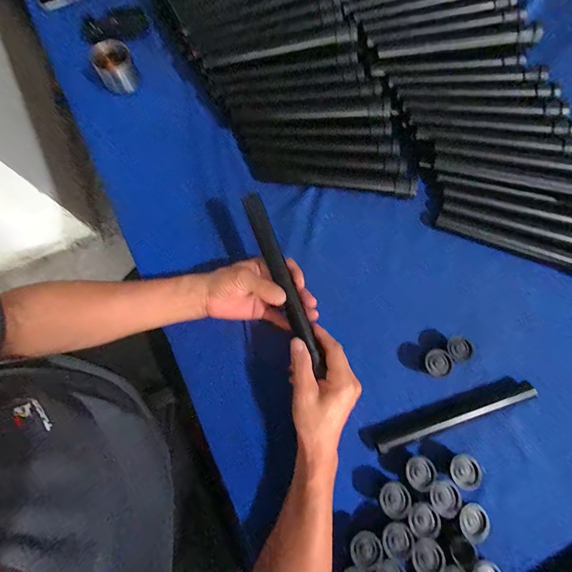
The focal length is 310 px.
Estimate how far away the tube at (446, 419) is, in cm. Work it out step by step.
Edge pixels: (375, 443), (530, 383)
True span: about 21.8 cm
Span in pixels = sqrt((530 - 375)^2 + (443 - 383)^2) = 166 px
Depth = focal length * true span / span in pixels = 310 * 21.8 / 166 = 40.7 cm
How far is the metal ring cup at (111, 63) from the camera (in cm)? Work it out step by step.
Edge pixels: (105, 39), (124, 94)
True span: about 9.9 cm
Span in pixels = sqrt((124 - 105)^2 + (94 - 39)^2) = 58 px
Depth = focal length * true span / span in pixels = 310 * 9.9 / 58 = 52.9 cm
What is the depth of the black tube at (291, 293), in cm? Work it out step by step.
Edge pixels: (248, 193), (323, 379)
True span: about 26.8 cm
Span in pixels = sqrt((323 - 248)^2 + (379 - 193)^2) = 201 px
Depth = focal length * true span / span in pixels = 310 * 26.8 / 201 = 41.3 cm
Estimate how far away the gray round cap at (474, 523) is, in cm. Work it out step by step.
Edge pixels: (474, 502), (474, 544)
True span: about 4.8 cm
Span in pixels = 544 - 502 = 42 px
Depth = focal length * true span / span in pixels = 310 * 4.8 / 42 = 35.4 cm
